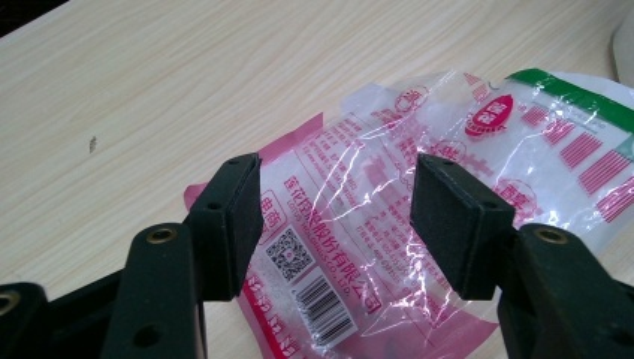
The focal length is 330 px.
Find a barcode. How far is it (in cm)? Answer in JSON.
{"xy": [329, 322], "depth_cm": 15.8}
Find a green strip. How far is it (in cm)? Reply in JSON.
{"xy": [592, 102], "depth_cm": 15.6}
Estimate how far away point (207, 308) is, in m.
0.188
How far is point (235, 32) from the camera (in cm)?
29.3
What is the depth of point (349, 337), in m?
0.153
